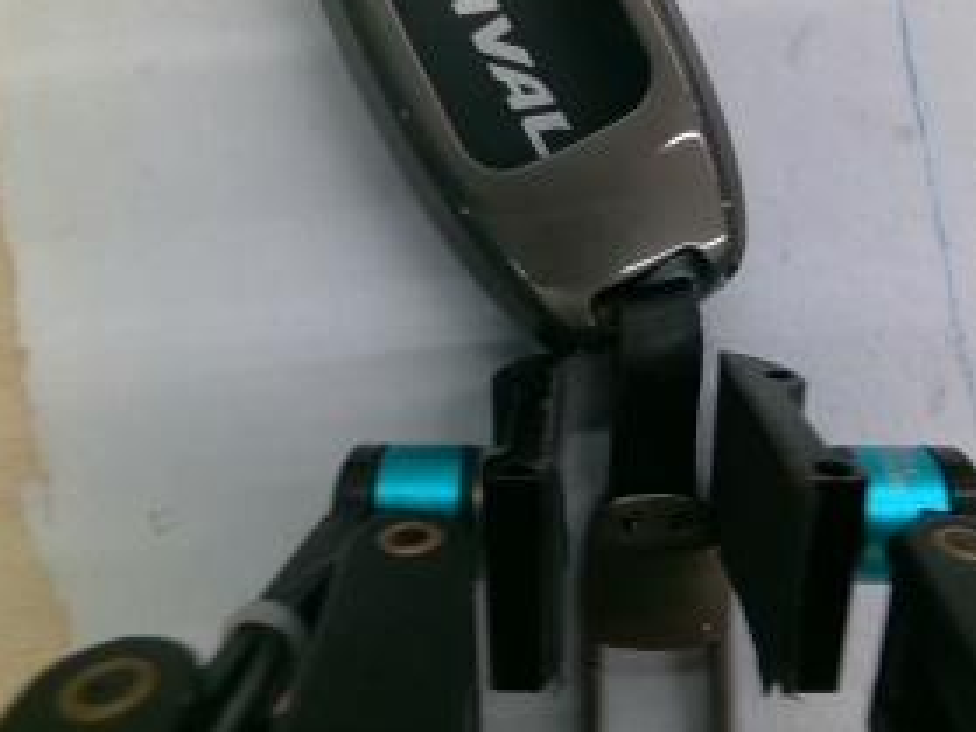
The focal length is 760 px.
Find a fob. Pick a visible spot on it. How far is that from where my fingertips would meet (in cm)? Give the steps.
Where the fingertips would meet: pixel (632, 432), depth ≈ 11.4 cm
Fob: pixel (526, 68), depth ≈ 9.7 cm
Ahead = object depth − fingertip depth = 9.7 − 11.4 = -1.7 cm
Right of the fingertips ≈ -1.5 cm
Down from the fingertips ≈ -4.8 cm
Straight-line distance = √(ahead² + right² + down²) = √((-1.7)² + (-1.5)² + (-4.8)²) = 5.3 cm
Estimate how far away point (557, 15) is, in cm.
9.8
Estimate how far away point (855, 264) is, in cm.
11.2
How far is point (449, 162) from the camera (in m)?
0.10
